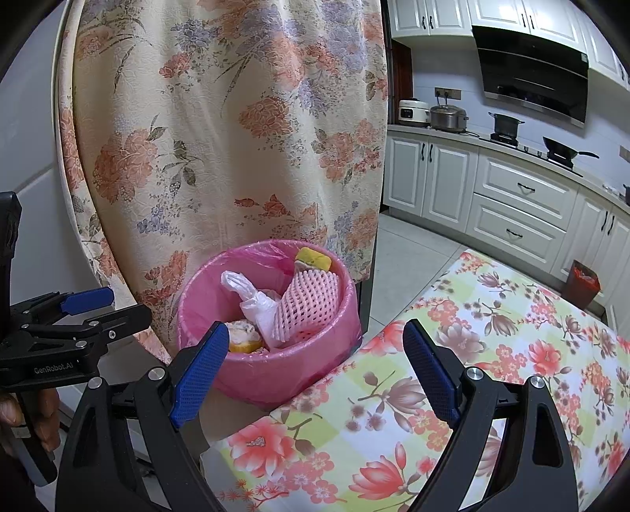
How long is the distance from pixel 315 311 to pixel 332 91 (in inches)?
16.03

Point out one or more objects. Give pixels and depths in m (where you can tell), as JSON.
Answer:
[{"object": "pink liner", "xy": [252, 382], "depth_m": 0.226}, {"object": "pink foam fruit net", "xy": [305, 305]}, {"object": "flowered cloth", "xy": [492, 374]}, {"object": "white crumpled bag", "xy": [252, 299], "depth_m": 0.391}, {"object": "small red bin", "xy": [583, 284]}, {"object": "yellow peel", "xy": [313, 258], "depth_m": 0.343}]

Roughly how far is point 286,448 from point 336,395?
86 mm

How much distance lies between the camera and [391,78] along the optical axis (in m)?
1.677

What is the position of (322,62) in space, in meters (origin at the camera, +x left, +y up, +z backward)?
(-0.012, 0.375, -0.348)

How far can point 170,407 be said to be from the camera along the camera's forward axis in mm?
58

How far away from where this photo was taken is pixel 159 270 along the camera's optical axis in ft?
0.962

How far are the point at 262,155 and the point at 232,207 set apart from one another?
101 mm

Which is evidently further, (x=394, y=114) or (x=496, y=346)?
(x=394, y=114)

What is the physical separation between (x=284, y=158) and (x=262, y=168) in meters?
0.039

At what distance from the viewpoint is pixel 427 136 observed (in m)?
1.426

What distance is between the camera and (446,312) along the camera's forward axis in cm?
33.7

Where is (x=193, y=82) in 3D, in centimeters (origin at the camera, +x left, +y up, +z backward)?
(17.8, 25.8, -24.8)

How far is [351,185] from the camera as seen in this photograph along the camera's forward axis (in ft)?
1.779

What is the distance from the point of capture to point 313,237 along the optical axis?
46.7 centimetres

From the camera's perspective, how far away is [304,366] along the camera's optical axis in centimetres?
23.6

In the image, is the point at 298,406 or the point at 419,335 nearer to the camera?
the point at 419,335

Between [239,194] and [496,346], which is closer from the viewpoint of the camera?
[496,346]
